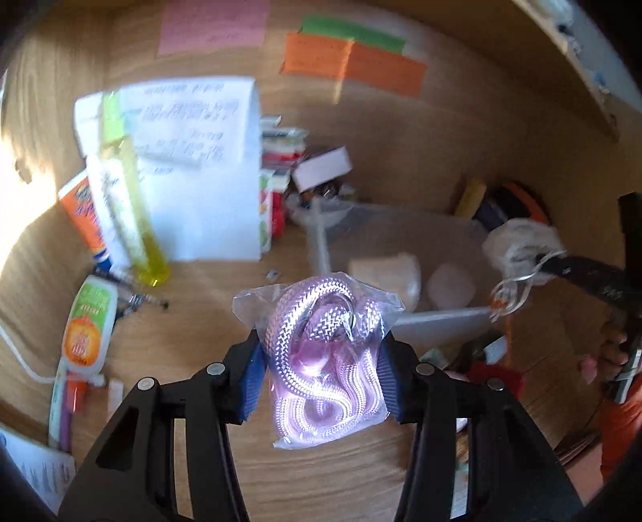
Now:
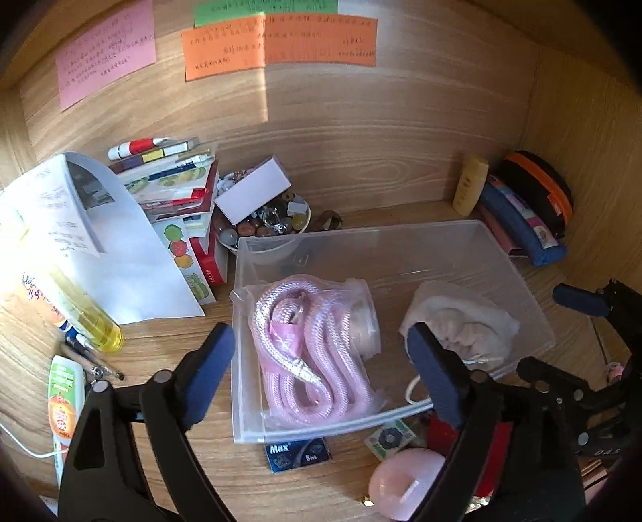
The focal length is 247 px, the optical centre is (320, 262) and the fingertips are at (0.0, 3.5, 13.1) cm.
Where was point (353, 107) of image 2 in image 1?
[398, 125]
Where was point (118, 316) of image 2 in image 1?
[171, 250]
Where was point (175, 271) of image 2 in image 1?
[255, 213]
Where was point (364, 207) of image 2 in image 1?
[391, 202]
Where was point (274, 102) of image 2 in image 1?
[343, 106]
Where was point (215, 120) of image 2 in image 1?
[296, 108]
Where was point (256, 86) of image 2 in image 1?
[333, 91]
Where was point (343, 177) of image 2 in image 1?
[382, 174]
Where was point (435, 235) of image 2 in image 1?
[452, 226]
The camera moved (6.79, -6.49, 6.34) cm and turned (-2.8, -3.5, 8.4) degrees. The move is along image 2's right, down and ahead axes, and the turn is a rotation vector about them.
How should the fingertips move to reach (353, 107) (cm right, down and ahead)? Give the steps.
Same point in image 1: (398, 125)
Lens distortion: too large to triangulate
Depth by eye ≈ 23.9 cm
Right of the camera ≈ 3.7 cm
Down from the camera ≈ -17.6 cm
Offset = (right, down, depth) - fingertips = (3.7, -17.6, 23.9) - (0.0, 3.5, 13.1) = (3.7, -21.1, 10.8) cm
Between the fingers? no
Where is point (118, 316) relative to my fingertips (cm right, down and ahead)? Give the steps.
Same point in image 1: (171, 250)
Lens distortion: too large to triangulate
Depth by eye ≈ 21.3 cm
Right of the camera ≈ -23.8 cm
Down from the camera ≈ 6.4 cm
Offset = (right, down, depth) - fingertips = (-23.8, 6.4, 21.3) - (0.0, 3.5, 13.1) = (-23.8, 2.9, 8.2) cm
Between the fingers? no
